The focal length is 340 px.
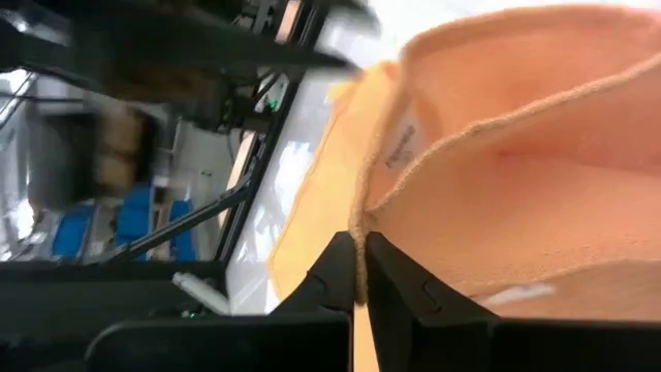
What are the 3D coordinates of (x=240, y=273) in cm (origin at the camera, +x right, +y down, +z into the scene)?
(-17.8, 16.5, 65.0)

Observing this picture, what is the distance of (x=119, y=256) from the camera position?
2.037 ft

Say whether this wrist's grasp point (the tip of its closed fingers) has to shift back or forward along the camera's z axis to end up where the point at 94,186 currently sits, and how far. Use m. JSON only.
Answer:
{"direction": "forward", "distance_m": 0.029}

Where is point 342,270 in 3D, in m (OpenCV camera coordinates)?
(0.003, 0.019, 0.077)

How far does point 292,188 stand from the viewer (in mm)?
495

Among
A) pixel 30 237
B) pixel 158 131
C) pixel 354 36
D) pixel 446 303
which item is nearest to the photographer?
pixel 446 303

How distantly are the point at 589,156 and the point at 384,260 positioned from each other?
14.7cm

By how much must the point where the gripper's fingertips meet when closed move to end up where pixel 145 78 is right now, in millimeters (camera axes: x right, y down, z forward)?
(-77, -58, 9)

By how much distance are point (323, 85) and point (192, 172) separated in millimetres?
5028

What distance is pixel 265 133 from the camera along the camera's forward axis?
0.572 metres

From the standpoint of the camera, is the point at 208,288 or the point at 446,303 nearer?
the point at 446,303

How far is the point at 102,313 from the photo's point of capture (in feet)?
2.180

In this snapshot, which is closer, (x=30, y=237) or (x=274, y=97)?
(x=274, y=97)

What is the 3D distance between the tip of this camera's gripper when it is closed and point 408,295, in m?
0.043

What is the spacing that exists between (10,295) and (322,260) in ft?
2.468

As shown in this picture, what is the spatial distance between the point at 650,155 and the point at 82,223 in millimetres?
4322

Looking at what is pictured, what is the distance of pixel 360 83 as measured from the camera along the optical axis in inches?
14.53

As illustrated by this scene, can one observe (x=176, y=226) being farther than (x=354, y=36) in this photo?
Yes

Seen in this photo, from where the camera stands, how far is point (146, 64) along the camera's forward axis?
4.33 inches

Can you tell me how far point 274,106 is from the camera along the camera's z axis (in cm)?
55.2

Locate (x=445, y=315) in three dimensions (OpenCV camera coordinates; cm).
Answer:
(2.0, 2.2, 5.8)

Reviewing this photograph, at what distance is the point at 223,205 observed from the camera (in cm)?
62.9

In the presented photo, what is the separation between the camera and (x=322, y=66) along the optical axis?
111mm

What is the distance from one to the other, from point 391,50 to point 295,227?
0.847 feet

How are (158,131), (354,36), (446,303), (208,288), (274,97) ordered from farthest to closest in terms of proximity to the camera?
(208,288) > (274,97) > (354,36) > (158,131) > (446,303)

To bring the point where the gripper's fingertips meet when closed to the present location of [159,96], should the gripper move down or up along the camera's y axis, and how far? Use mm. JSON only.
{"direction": "up", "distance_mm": 56}

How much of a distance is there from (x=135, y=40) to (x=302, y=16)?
0.458 m
